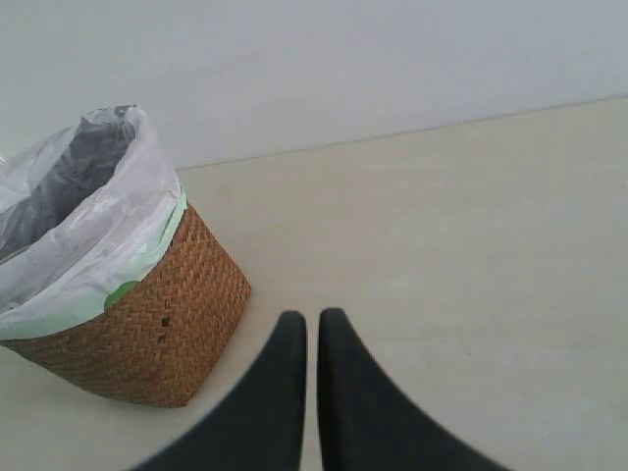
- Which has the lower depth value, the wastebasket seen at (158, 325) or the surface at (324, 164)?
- the wastebasket seen at (158, 325)
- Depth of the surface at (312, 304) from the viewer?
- ~54.2 centimeters
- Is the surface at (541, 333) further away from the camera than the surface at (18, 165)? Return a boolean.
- false
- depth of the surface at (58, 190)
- ~56.0 centimeters
